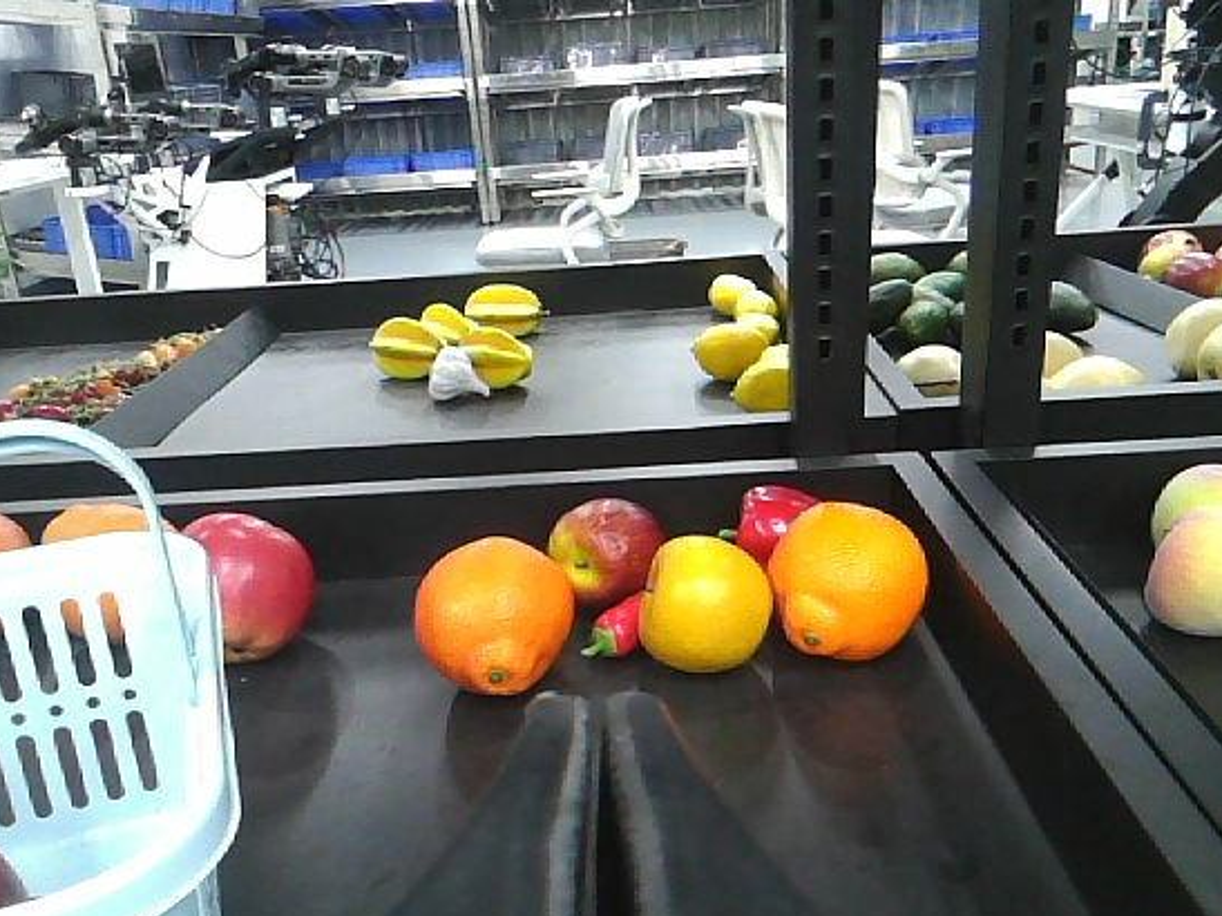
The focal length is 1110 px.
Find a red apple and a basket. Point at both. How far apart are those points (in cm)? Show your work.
Red apple: pixel (264, 568), depth ≈ 69.8 cm
Basket: pixel (79, 749), depth ≈ 54.9 cm
Offset in the image plane ≈ 9.2 cm
Depth offset = 69.8 − 54.9 = 14.9 cm
Straight-line distance = √(offset in the image plane² + depth offset²) = √(9.2² + 14.9²) = 17.5 cm
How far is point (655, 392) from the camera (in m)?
1.217
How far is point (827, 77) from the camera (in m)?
0.730
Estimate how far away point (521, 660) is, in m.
0.639
